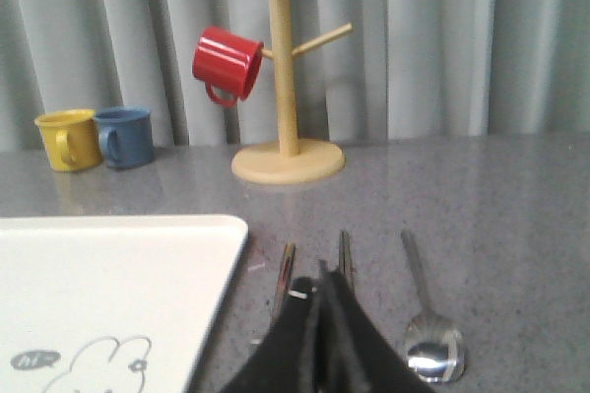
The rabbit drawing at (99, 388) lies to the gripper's left.
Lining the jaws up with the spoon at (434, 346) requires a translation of 7.3 centimeters to the right and 13.5 centimeters down.
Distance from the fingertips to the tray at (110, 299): 30.4 centimeters.
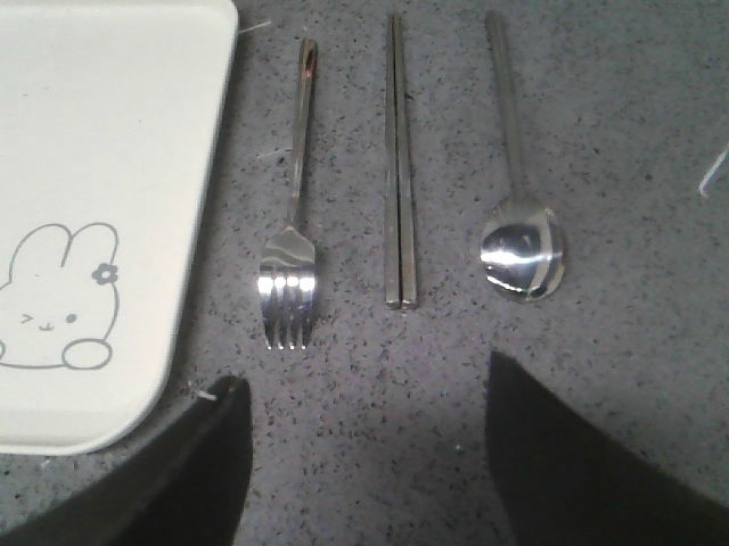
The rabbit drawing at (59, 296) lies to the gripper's left.
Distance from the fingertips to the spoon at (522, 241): 15.9 centimeters.
